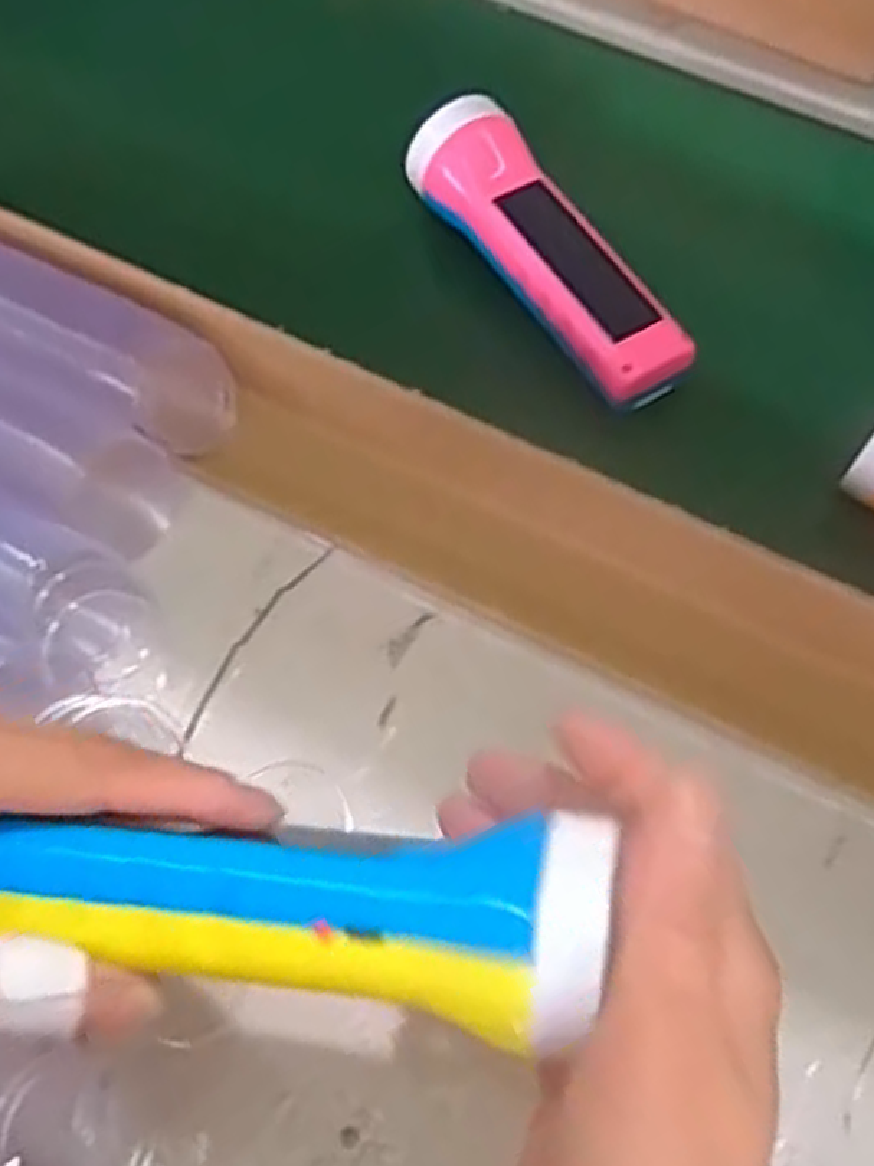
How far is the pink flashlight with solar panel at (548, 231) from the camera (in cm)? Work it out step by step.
Opposite edges: (431, 114), (663, 394)
Physical size ~ 16.3 cm
Size in the image = sqrt((663 - 431)**2 + (394 - 114)**2) = 364 px
Focal length ~ 1150 px
Depth = focal length * physical size / size in the image = 1150 * 16.3 / 364 = 51.5 cm
